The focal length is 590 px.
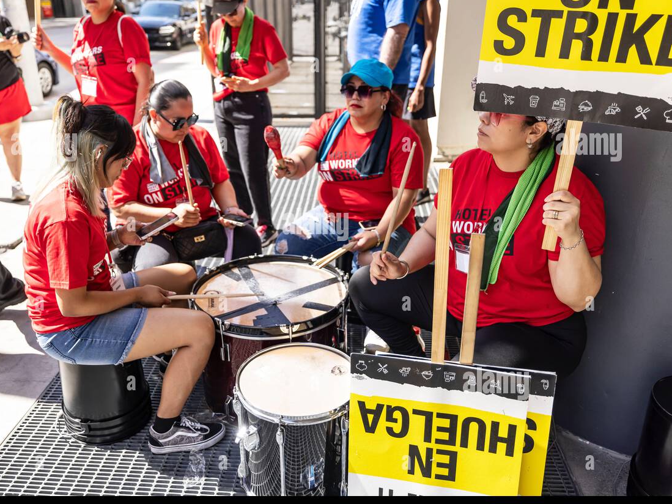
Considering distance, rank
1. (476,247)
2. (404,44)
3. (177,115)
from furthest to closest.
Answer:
(404,44) → (177,115) → (476,247)

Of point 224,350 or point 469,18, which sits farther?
point 469,18

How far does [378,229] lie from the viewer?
3.07 m

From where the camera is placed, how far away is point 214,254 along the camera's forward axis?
132 inches

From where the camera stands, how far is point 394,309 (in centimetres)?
273

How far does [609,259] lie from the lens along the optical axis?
2433mm

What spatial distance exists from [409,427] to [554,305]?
0.86 m

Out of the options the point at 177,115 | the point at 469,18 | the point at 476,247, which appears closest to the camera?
the point at 476,247

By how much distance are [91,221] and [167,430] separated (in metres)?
0.98

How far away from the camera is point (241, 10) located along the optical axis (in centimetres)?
435

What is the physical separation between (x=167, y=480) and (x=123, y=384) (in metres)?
0.45

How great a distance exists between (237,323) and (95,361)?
24.5 inches

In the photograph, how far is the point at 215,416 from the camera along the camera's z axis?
274cm

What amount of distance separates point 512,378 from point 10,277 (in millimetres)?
3158

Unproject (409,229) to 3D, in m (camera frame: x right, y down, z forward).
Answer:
(0.41, -0.13, 3.34)

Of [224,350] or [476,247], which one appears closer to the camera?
[476,247]

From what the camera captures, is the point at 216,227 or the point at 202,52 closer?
the point at 216,227

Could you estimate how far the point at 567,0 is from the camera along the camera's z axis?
5.73 ft

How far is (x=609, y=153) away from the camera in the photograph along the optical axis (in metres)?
2.36

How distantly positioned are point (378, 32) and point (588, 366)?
2727mm

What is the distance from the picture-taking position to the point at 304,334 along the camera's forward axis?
2352 millimetres

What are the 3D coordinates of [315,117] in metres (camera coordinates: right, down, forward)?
(-0.27, -1.78, 7.85)

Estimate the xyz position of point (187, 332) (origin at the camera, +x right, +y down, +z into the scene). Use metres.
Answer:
(-0.62, 0.33, 2.42)
